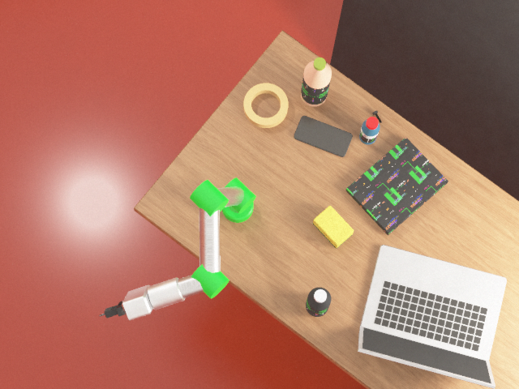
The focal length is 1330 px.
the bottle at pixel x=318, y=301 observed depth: 3.18 metres
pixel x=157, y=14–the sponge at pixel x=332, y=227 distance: 1.49 metres
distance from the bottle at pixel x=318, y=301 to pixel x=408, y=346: 0.24 metres
